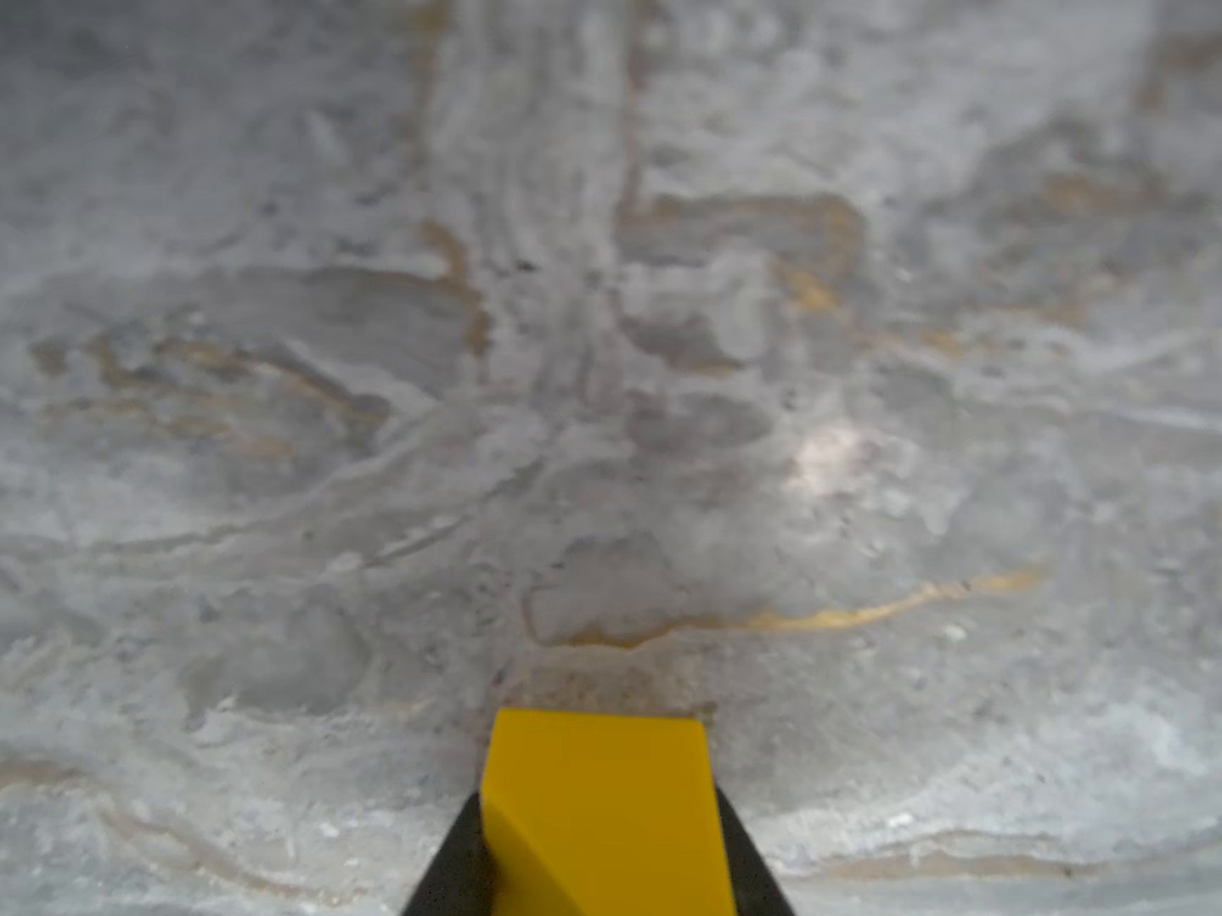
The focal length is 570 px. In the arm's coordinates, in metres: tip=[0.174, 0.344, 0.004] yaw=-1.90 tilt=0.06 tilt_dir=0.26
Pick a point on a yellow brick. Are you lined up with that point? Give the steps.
Yellow brick: pixel (603, 881)
Spot straight below the gripper: (602, 824)
Offset right in the picture: about 0.001 m
Offset up in the picture: about 0.015 m (measured parallel to the ground, though from here the point appears below the landing spot)
Picture right, in the arm's axes = (cos(yaw), sin(yaw)) = (cos(-1.90), sin(-1.90)) = (-0.323, -0.946)
Picture up, in the arm's axes = (-sin(yaw), cos(yaw)) = (0.946, -0.323)
Move = offset right * picture right + offset up * picture up = 0.001 * (-0.323, -0.946) + 0.015 * (0.946, -0.323) = (0.014, -0.006) m
Goal = tip + move = (0.174, 0.344) + (0.014, -0.006) = (0.188, 0.338) m
Distance to move = sqrt(0.014^2 + (-0.006)^2) = 0.015 m
Lined up (within 0.02 m)? 0.015 < 0.02, so yes
